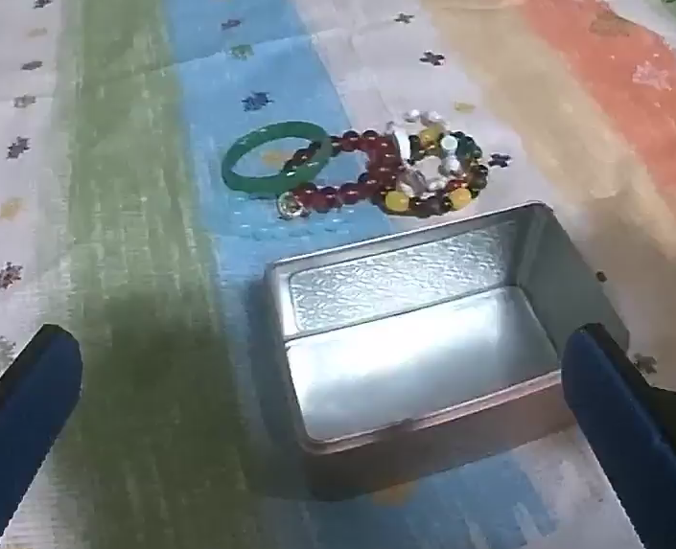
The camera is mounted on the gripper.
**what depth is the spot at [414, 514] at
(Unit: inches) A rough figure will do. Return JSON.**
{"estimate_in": 10}

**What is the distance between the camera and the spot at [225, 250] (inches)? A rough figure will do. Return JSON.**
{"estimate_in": 13}

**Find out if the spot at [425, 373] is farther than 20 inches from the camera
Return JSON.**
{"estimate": false}

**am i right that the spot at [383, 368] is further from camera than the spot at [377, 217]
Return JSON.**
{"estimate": false}

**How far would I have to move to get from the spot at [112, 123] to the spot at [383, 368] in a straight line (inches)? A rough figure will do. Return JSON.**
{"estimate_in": 11}

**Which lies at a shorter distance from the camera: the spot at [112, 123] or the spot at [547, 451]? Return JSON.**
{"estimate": "spot at [547, 451]"}

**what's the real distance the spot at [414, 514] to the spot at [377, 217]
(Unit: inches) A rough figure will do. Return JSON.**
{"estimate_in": 7}

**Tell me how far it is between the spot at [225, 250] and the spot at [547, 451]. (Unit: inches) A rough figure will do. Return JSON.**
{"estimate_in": 8}

